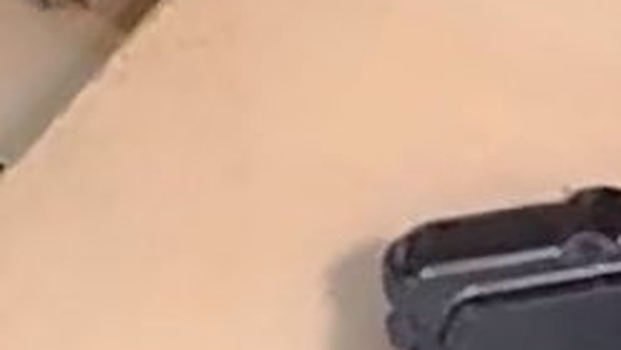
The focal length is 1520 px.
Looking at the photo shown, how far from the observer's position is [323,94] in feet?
1.38

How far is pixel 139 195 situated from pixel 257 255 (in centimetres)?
3.6

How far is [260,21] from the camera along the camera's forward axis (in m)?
0.43

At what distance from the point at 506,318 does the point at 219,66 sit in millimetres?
106

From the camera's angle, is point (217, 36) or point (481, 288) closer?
point (481, 288)

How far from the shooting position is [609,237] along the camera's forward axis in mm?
386

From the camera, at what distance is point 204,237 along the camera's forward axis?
400mm

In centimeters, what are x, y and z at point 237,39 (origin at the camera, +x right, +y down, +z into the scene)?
(-2.0, -3.8, 42.6)

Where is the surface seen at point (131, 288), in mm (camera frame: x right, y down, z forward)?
(-46, 29, 393)

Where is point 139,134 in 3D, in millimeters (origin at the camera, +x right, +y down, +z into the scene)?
(-46, -11, 411)

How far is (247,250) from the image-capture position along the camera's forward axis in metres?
0.40

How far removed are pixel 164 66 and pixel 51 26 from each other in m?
0.15

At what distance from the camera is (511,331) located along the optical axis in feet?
1.27

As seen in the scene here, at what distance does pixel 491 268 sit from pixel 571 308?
0.080ft

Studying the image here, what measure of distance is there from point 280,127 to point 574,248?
0.285 feet

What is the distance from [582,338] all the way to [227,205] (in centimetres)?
9.8

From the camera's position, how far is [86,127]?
410 mm

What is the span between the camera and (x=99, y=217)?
0.40m

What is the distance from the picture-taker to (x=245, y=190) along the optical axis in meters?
0.41
